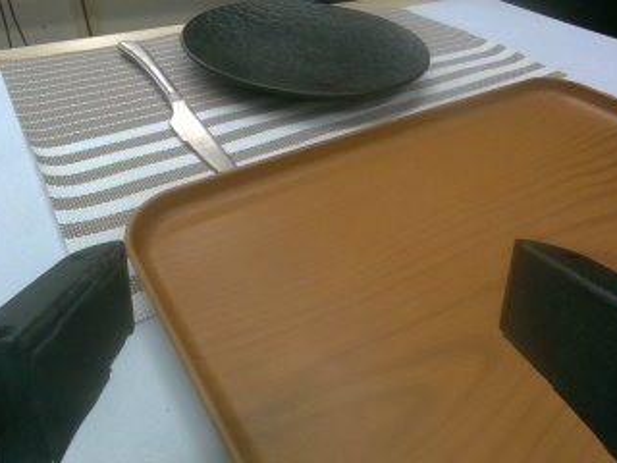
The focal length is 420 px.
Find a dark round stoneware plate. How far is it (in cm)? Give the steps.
Position in the image: (292, 47)
Opposite edges: (184, 31), (427, 66)
Apparent span = √((427 - 184)² + (66 - 31)²) = 246 px
Actual span ≈ 20.1 cm
Distance = focal length × actual span / apparent span = 420 × 20.1 / 246 = 34.3 cm
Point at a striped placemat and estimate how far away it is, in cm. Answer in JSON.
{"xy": [93, 110], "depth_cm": 29.3}
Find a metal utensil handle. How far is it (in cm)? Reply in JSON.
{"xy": [130, 47], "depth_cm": 36.0}
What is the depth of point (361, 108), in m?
0.316
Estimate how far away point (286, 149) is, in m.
0.274
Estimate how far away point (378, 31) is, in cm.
39.6
